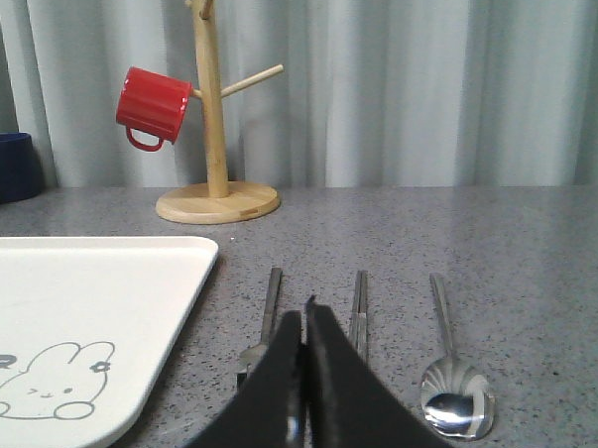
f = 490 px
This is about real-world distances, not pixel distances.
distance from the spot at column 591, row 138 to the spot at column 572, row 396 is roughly 49.3 centimeters
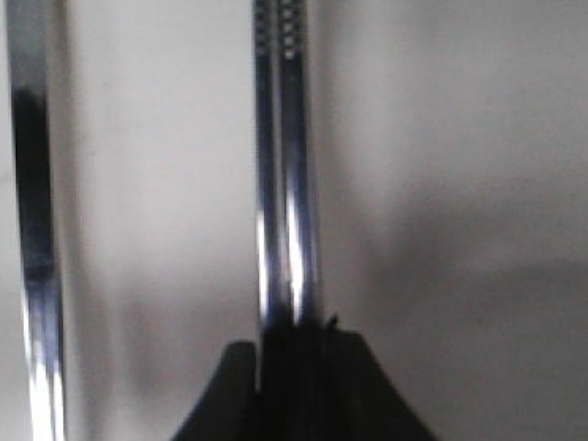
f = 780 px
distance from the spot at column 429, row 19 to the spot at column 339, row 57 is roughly 1.6 centimeters
